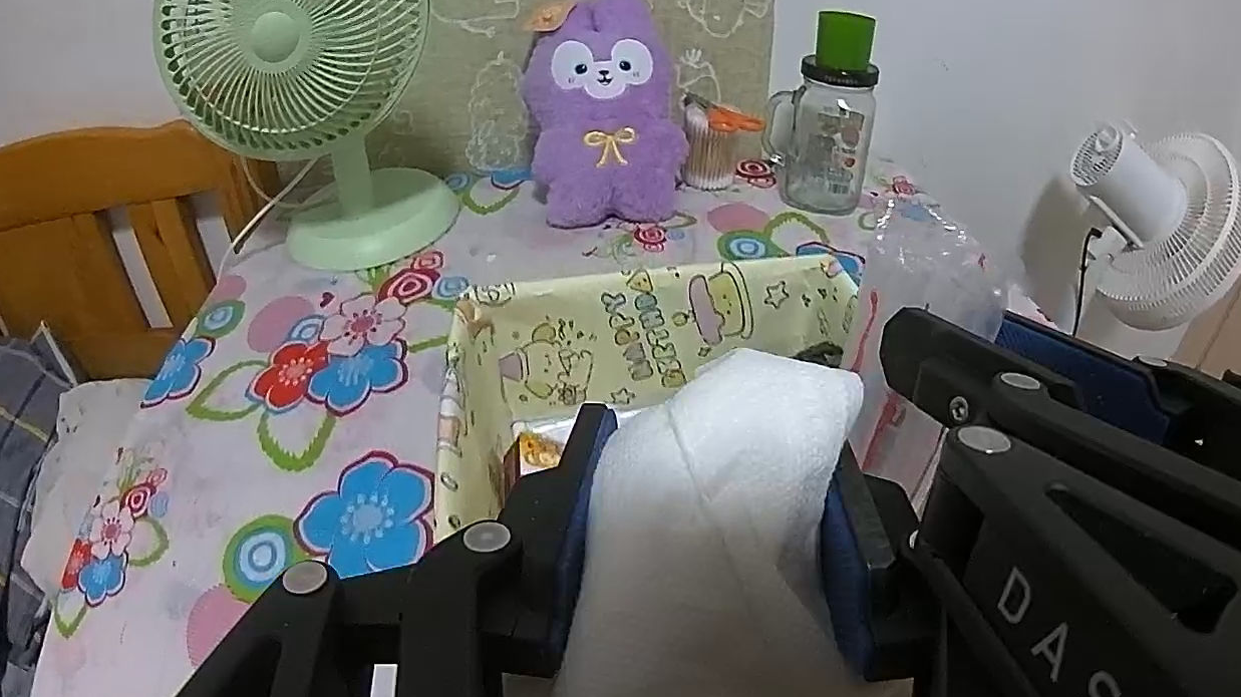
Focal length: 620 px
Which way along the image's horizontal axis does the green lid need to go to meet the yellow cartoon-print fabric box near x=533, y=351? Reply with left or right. left
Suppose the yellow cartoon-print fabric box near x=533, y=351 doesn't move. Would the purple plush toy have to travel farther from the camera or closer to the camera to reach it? closer
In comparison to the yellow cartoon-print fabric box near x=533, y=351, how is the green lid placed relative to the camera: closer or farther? farther
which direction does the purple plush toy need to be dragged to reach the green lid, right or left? right
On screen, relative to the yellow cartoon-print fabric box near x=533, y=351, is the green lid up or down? up
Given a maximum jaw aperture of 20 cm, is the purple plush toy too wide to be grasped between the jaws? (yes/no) No
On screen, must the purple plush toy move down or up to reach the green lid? up
